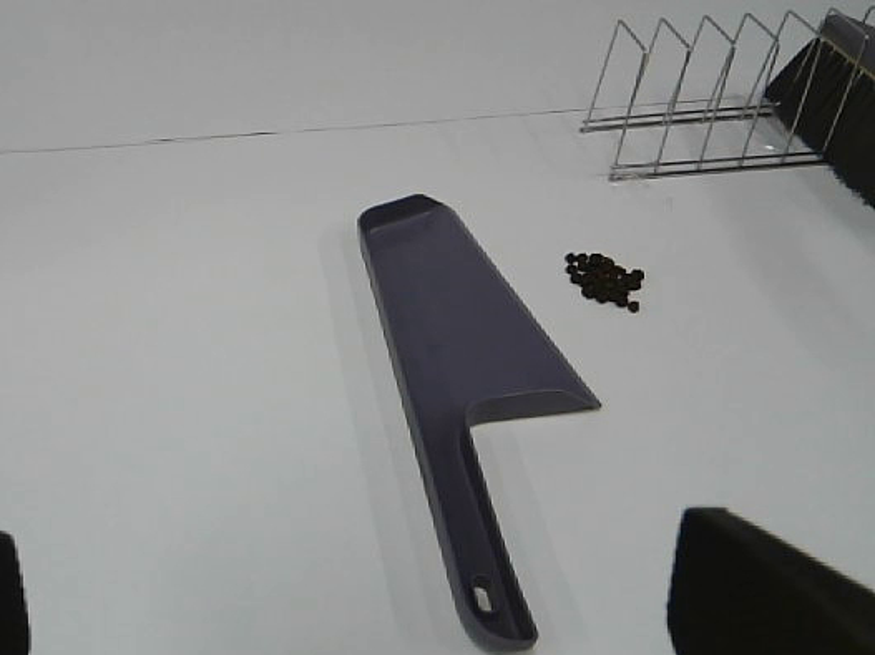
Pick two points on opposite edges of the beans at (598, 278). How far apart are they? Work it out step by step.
Physical span: about 4.9 cm
Edge pixels: (565, 269), (640, 290)
Span in the image = sqrt((640 - 565)^2 + (290 - 269)^2) = 78 px
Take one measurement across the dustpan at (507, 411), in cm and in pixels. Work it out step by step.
Physical span: about 11.0 cm
Edge pixels: (412, 437), (590, 390)
Span in the image = sqrt((590 - 412)^2 + (437 - 390)^2) = 184 px
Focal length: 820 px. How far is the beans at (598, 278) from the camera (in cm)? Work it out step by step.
Depth = focal length * physical span / span in the image = 820 * 4.9 / 78 = 51.5 cm
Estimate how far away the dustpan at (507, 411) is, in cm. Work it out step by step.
Depth = focal length * physical span / span in the image = 820 * 11.0 / 184 = 49.0 cm
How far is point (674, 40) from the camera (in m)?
0.77
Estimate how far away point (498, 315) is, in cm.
51.5
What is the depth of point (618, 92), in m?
0.71
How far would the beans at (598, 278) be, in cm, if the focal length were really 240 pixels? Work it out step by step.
Depth = focal length * physical span / span in the image = 240 * 4.9 / 78 = 15.1 cm
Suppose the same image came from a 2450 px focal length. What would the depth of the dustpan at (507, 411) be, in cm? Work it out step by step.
Depth = focal length * physical span / span in the image = 2450 * 11.0 / 184 = 146.5 cm
